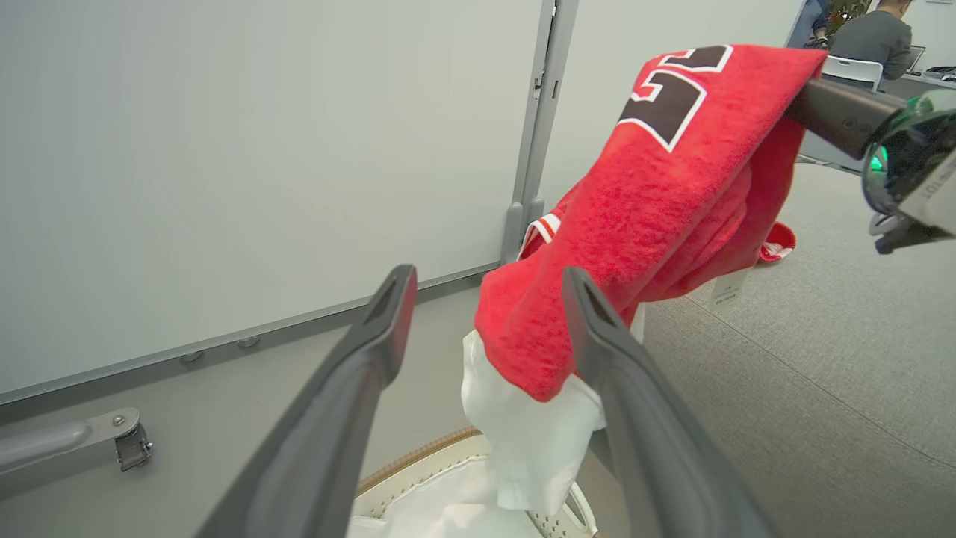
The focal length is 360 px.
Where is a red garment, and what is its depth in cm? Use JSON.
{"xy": [665, 215], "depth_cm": 14.6}
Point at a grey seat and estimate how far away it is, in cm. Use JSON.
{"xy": [811, 370], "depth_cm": 35.3}
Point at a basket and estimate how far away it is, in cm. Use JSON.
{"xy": [456, 454], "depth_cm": 47.7}
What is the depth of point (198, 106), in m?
0.459
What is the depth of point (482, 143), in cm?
71.2
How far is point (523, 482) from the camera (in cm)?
23.5
